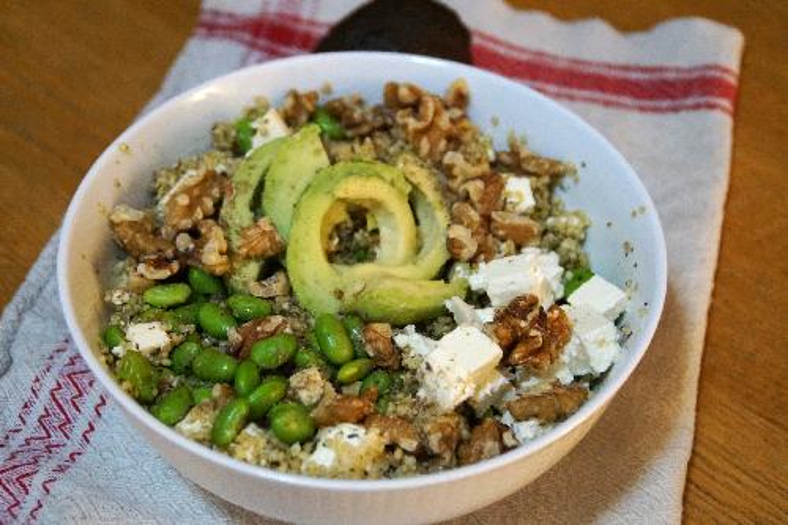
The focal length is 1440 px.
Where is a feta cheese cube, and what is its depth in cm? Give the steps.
Location: (520, 276)
Endpoints: (468, 281), (563, 271)
Apparent size = sqrt((563 - 468)^2 + (281 - 271)^2) = 96 px
Real size ≈ 2.8 cm
Distance from the camera = focal length * real size / apparent size = 1440 * 2.8 / 96 = 42.0 cm
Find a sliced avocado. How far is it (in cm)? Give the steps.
Location: (393, 246)
Endpoints: (319, 172), (408, 322)
Apparent size = sqrt((408 - 319)^2 + (322 - 172)^2) = 174 px
Real size ≈ 5.2 cm
Distance from the camera = focal length * real size / apparent size = 1440 * 5.2 / 174 = 43.0 cm
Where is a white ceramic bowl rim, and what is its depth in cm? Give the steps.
Location: (360, 483)
Endpoints: (62, 289), (657, 322)
Apparent size = sqrt((657 - 62)^2 + (322 - 289)^2) = 596 px
Real size ≈ 16.2 cm
Distance from the camera = focal length * real size / apparent size = 1440 * 16.2 / 596 = 39.1 cm
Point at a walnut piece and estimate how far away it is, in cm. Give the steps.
Location: (549, 404)
Endpoints: (509, 410), (587, 394)
Apparent size = sqrt((587 - 509)^2 + (410 - 394)^2) = 80 px
Real size ≈ 2.2 cm
Distance from the camera = focal length * real size / apparent size = 1440 * 2.2 / 80 = 39.6 cm
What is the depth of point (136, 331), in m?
0.418
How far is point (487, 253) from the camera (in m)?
0.446
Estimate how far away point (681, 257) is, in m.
0.513
